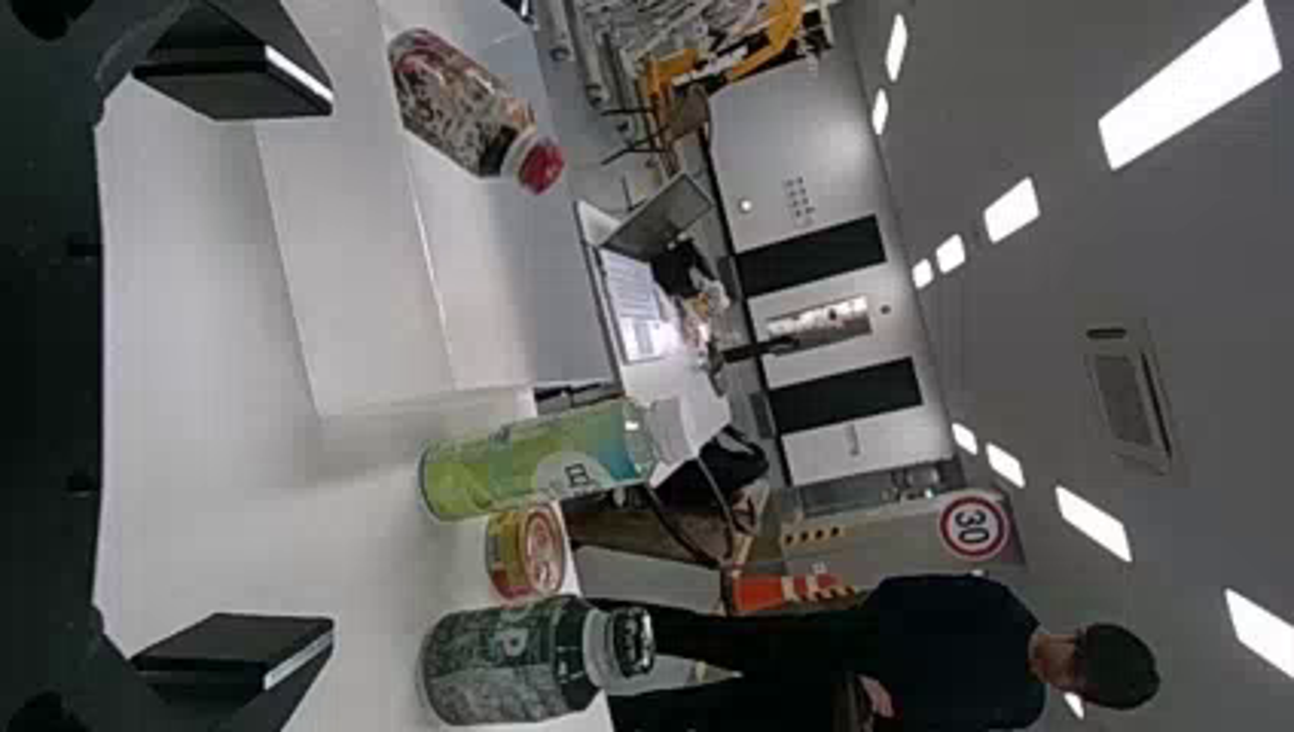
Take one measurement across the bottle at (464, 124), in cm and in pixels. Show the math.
Real size ~ 6.3 cm
Edge pixels: (443, 155), (496, 80)
Size in pixels = sqrt((496 - 443)**2 + (155 - 80)**2) = 92 px
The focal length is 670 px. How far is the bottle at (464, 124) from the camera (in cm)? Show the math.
Depth = focal length * real size / size in pixels = 670 * 6.3 / 92 = 45.9 cm
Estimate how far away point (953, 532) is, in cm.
453.3
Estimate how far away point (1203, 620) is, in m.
3.48
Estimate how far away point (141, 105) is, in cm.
29.3
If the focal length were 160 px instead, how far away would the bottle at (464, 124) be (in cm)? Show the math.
Depth = focal length * real size / size in pixels = 160 * 6.3 / 92 = 11.0 cm
